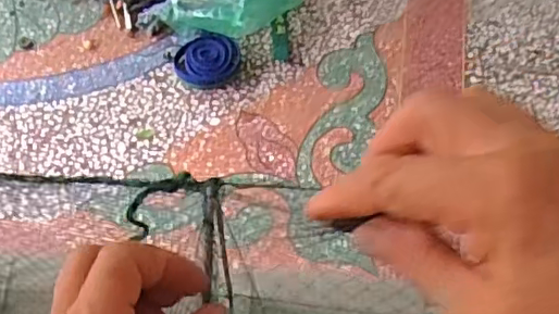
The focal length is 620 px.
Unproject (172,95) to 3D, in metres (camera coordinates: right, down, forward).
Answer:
(-0.251, -0.145, 1.447)

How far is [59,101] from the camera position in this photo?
143.9 cm

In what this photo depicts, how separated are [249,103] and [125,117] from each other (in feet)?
0.947

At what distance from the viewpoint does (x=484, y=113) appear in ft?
0.680

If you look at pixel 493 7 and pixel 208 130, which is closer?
pixel 208 130

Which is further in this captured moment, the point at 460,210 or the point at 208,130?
the point at 208,130

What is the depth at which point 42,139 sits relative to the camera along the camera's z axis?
4.539ft

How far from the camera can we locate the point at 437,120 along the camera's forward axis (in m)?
0.215

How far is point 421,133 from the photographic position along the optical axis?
0.222 m

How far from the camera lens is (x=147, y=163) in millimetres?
1368

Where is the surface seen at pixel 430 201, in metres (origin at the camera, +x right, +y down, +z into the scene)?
(0.047, 0.014, 0.195)

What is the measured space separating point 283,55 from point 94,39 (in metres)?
0.468

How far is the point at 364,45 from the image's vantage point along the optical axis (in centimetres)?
152.5

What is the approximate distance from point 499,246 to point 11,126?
4.569ft

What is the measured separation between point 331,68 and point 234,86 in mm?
238

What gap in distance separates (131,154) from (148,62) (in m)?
0.249

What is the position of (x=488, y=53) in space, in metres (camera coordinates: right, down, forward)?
(0.501, -0.247, 1.519)

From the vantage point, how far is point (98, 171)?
4.460 ft

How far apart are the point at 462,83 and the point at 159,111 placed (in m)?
0.718

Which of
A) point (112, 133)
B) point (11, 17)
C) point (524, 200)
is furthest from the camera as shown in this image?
point (11, 17)

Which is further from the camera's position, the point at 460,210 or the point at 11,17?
the point at 11,17

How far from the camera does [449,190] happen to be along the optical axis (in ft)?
0.628

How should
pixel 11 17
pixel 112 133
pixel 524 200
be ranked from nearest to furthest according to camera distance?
pixel 524 200 < pixel 112 133 < pixel 11 17
